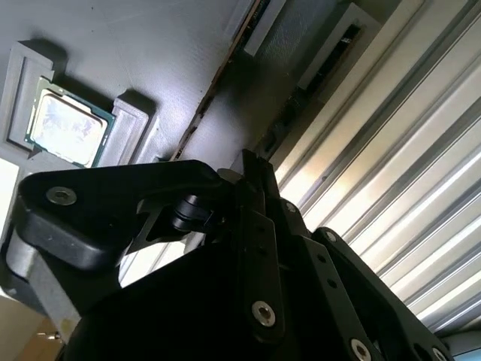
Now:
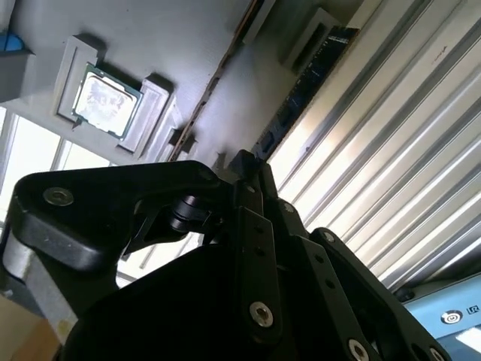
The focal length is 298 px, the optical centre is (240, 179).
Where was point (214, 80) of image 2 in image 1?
[207, 100]
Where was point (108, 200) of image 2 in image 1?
on the gripper
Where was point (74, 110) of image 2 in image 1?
[29, 136]
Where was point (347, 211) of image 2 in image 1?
[370, 253]
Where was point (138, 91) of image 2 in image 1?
[109, 113]
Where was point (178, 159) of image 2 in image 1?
hidden
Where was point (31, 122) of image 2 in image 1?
out of view
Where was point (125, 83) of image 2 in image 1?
[92, 104]
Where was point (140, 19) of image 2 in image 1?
[109, 21]
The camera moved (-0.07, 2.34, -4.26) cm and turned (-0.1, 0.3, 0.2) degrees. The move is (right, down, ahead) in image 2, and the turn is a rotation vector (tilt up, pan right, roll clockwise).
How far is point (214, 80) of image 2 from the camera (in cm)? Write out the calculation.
Match in image 1: (207, 100)
Lens distortion: small
Without the rotation = (207, 100) rotated by (0.1, -0.3, -0.2) degrees = (205, 100)
Shift in y = 100 - 80 = 20 px
Pixels from centre = 100 - 179 = -79 px
Depth = (focal length * move down - pixels from centre * move ahead) / shift = (298 * 2.34 - (-79) * (-4.26)) / 20 = (697.32 - 336.54) / 20 = 360.78 / 20 = 18.0 cm
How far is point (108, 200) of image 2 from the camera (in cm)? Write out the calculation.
Match in image 1: it moves with the camera, so can't triangulate
Estimated depth: about 7.9 cm
